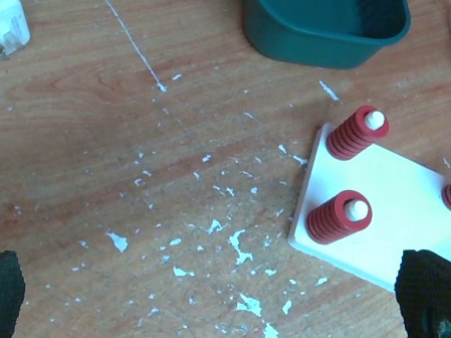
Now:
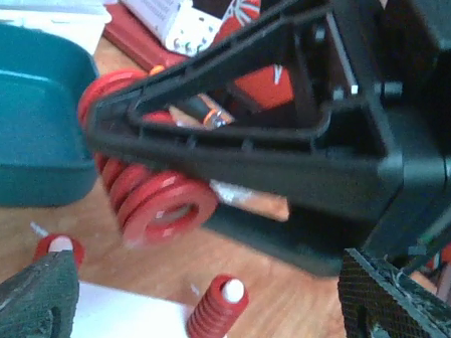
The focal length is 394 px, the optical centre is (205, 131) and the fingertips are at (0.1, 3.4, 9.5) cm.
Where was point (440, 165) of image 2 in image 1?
out of view
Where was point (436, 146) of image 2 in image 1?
out of view
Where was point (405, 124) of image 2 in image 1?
out of view
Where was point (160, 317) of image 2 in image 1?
[421, 180]
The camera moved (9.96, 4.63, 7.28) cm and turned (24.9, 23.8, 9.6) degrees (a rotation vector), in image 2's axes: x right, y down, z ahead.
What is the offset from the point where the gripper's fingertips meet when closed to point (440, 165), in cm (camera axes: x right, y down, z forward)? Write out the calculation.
In image 1: out of view, so can't triangulate
Depth by eye ≈ 7.9 cm
Right of the camera = (x - centre x) * depth / focal length = (440 - 205) * 7.9 / 394 = 4.7 cm
Down from the camera = (y - centre y) * depth / focal length = (165 - 131) * 7.9 / 394 = 0.7 cm
From the fingertips = (right, down, depth) - fingertips = (4.7, 0.7, 7.9) - (0.1, 3.4, 9.5) = (4.6, -2.7, -1.6) cm
Would the fingertips close on that exact spot? no
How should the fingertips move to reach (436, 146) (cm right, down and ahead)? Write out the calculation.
In image 1: out of view, so can't triangulate
Depth by eye ≈ 8.1 cm
Right of the camera = (x - centre x) * depth / focal length = (436 - 205) * 8.1 / 394 = 4.7 cm
Down from the camera = (y - centre y) * depth / focal length = (146 - 131) * 8.1 / 394 = 0.3 cm
From the fingertips = (right, down, depth) - fingertips = (4.7, 0.3, 8.1) - (0.1, 3.4, 9.5) = (4.6, -3.1, -1.4) cm
Would the fingertips close on that exact spot? no
